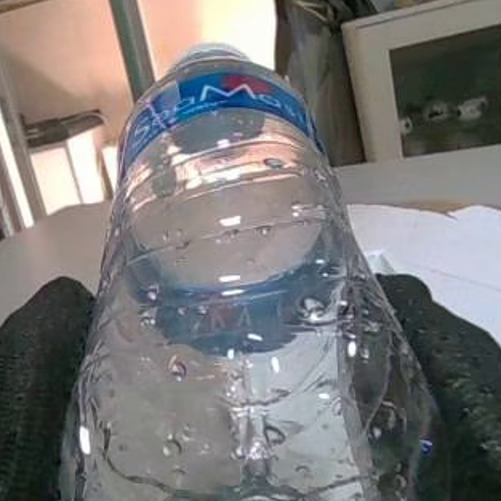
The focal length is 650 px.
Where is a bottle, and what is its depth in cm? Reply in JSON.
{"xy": [250, 442], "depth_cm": 7.1}
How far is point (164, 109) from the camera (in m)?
0.116
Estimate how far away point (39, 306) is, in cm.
8.6
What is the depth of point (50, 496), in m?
0.065
